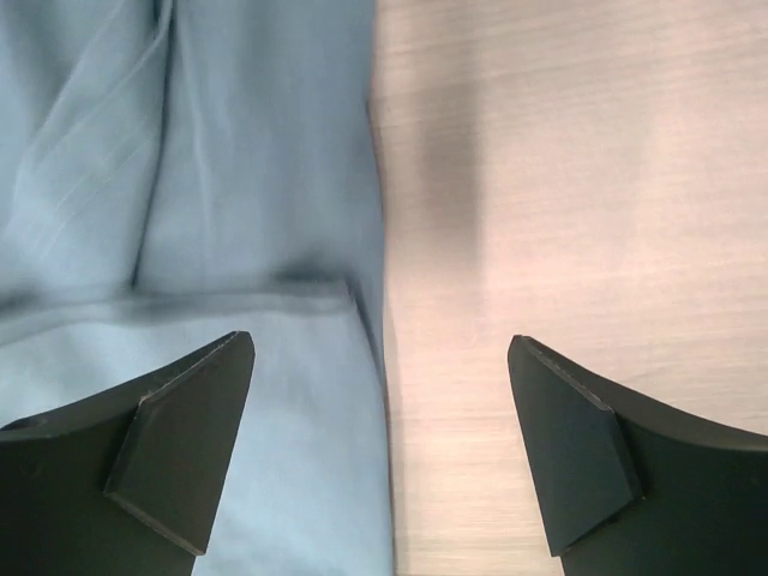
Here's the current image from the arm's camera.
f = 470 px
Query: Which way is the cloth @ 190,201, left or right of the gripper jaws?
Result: Left.
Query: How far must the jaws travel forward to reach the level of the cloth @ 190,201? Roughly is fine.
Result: 0.07 meters.
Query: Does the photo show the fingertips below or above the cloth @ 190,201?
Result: Below.
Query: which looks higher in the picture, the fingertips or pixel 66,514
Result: The fingertips.
